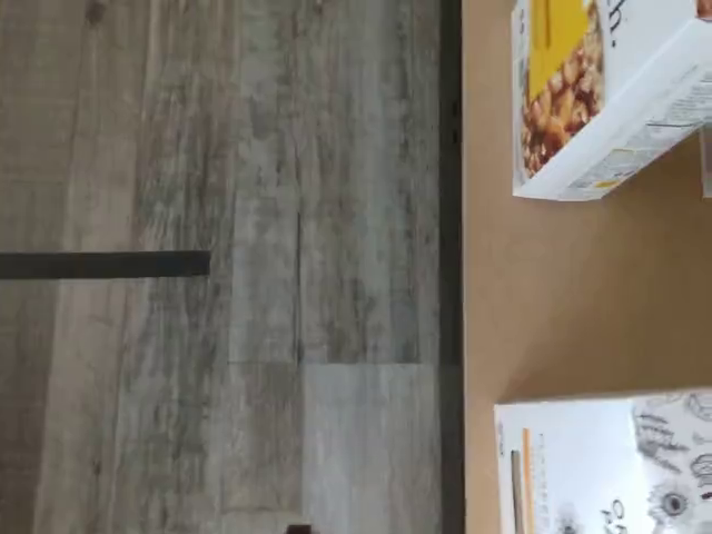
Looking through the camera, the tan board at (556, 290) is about 0.425 m away.
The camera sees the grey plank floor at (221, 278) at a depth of 0.481 m.
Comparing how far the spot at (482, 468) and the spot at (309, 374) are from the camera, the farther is the spot at (309, 374).
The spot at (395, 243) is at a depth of 0.499 m.
